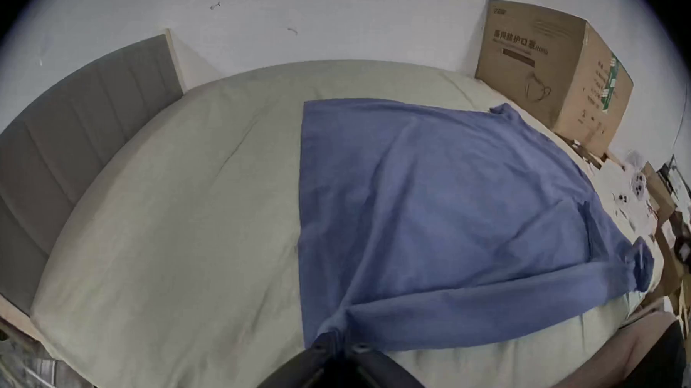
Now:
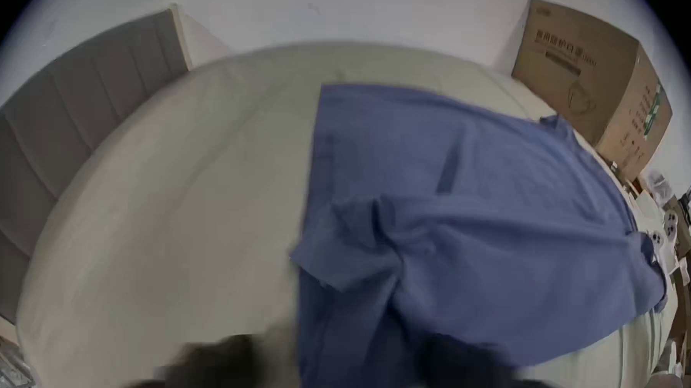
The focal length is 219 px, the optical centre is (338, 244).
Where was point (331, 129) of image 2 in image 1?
[312, 133]
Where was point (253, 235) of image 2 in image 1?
[268, 192]
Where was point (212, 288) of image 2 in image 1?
[243, 221]
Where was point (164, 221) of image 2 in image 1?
[201, 194]
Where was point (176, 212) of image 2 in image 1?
[210, 188]
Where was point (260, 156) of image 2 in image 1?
[266, 152]
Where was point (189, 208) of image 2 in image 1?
[220, 185]
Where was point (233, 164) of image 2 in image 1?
[248, 158]
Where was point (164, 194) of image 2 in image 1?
[197, 180]
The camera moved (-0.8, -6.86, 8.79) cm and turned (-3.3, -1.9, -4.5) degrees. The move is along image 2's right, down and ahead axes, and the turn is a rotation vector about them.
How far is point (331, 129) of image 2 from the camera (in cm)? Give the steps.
In image 1: (312, 133)
Lens distortion: too large to triangulate
Depth by eye ≈ 20.2 cm
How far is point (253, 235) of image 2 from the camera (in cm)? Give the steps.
In image 1: (268, 192)
Lens distortion: small
Corrected for the turn = (268, 192) rotated by (3.3, 1.9, 4.5) degrees = (280, 174)
Shift in y = 174 - 235 = -61 px
Pixels from centre = 174 - 244 = -70 px
Depth = (focal length × move down - pixels from centre × move ahead) / shift = (219 × (-6.86) - (-70) × 8.79) / (-61) = (-1502.34 - (-615.3)) / (-61) = -887.04 / (-61) = 14.5 cm
